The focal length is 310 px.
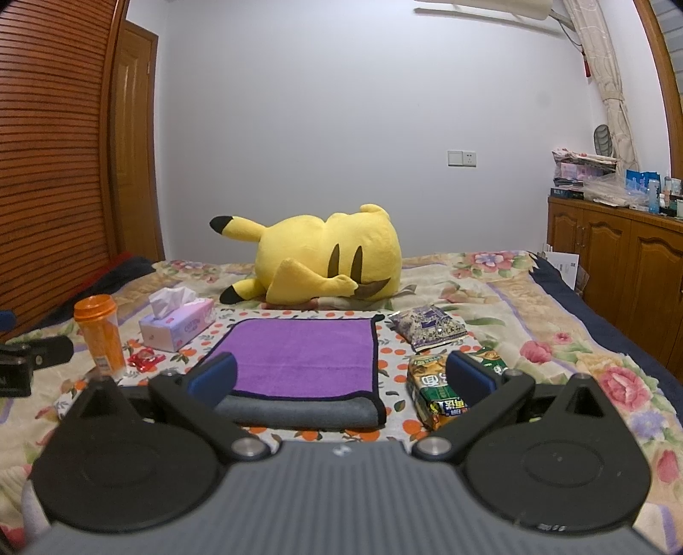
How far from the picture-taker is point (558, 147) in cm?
154.2

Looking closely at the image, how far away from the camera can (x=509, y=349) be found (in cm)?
52.1

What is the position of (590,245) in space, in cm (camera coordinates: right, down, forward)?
(126.1, -17.4, 124.1)

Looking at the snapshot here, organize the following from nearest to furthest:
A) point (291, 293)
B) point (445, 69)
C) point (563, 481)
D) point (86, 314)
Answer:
point (563, 481) → point (86, 314) → point (291, 293) → point (445, 69)

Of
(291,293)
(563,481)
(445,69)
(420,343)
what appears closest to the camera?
(563,481)

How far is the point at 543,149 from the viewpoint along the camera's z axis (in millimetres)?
1564

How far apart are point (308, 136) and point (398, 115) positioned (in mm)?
543

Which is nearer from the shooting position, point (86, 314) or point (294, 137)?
point (86, 314)

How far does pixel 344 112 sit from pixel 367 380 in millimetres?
1652

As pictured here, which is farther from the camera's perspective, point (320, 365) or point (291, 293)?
point (291, 293)

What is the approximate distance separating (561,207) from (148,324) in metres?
1.994

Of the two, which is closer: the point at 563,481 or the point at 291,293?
the point at 563,481

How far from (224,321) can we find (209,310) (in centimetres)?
4.9

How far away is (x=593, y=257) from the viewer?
3.985ft

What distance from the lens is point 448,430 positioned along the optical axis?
61 millimetres

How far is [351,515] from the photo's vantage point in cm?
3.9

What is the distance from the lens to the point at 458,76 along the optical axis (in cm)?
151.6

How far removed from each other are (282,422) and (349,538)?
0.354 m

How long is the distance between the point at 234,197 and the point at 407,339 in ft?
5.409

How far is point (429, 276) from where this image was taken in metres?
0.965

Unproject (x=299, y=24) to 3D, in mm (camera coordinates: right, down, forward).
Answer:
(-270, -1608, 1500)

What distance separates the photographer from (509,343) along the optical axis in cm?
54.3

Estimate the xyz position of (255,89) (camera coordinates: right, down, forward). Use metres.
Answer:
(-0.541, -1.177, 1.652)
